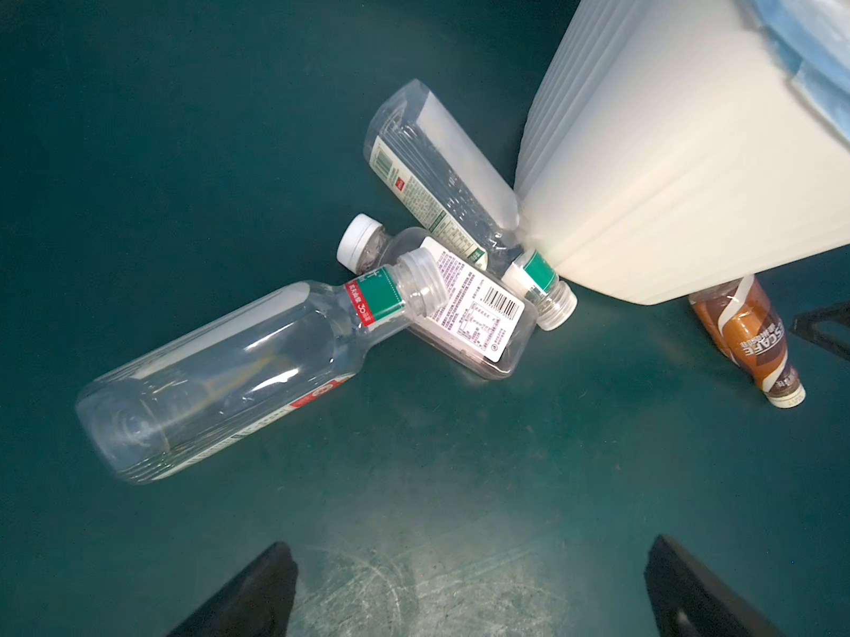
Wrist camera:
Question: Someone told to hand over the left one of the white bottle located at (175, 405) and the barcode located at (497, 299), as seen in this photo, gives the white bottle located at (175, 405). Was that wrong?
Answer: No.

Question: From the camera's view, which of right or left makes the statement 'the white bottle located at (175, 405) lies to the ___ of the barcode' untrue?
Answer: Right.

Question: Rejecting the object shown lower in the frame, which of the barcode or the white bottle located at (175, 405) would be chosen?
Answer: The barcode.

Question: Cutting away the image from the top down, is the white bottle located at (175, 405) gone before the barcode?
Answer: No.

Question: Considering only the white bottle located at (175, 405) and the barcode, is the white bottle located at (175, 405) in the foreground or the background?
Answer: The foreground.

